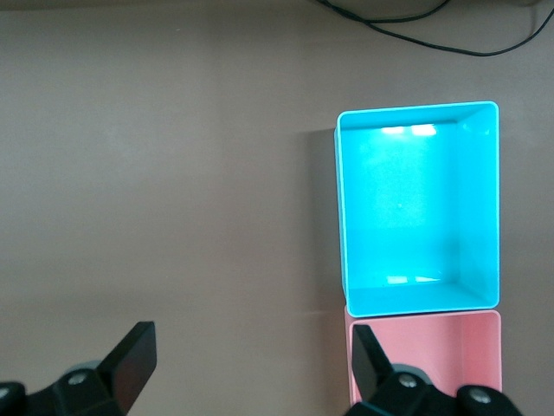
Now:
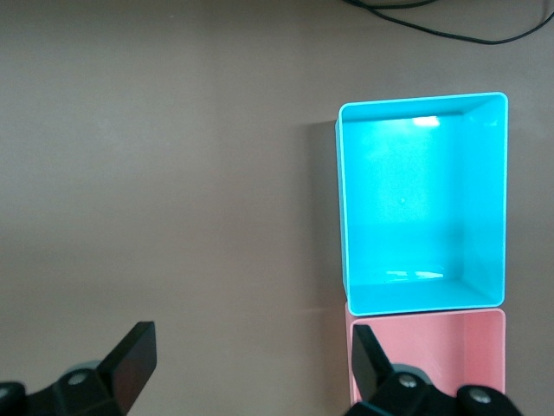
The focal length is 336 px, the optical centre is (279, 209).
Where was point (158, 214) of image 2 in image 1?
[163, 219]
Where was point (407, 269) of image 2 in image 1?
[405, 272]
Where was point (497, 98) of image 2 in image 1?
[488, 107]
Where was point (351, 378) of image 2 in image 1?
[351, 378]
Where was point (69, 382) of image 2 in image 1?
on the gripper
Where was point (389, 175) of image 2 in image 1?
[387, 181]
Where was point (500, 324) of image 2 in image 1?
[496, 325]
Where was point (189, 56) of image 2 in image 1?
[194, 67]
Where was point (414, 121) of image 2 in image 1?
[410, 129]
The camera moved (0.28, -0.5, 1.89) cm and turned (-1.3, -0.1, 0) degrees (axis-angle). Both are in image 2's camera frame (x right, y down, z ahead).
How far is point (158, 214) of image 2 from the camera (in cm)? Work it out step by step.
Same point in image 1: (163, 219)
Lens distortion: small
Corrected for the turn = (163, 219) rotated by (1.3, 0.1, 0) degrees = (164, 211)
Parallax in x = 164 - 158 = 6 px, too small to triangulate
Depth ≈ 59.4 cm
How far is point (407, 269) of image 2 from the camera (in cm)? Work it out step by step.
Same point in image 1: (405, 272)
Lens distortion: small
Corrected for the turn = (405, 272) rotated by (1.3, 0.1, 0) degrees = (405, 264)
Parallax in y = 264 - 269 = -5 px, too small to triangulate
Depth ≈ 60.1 cm
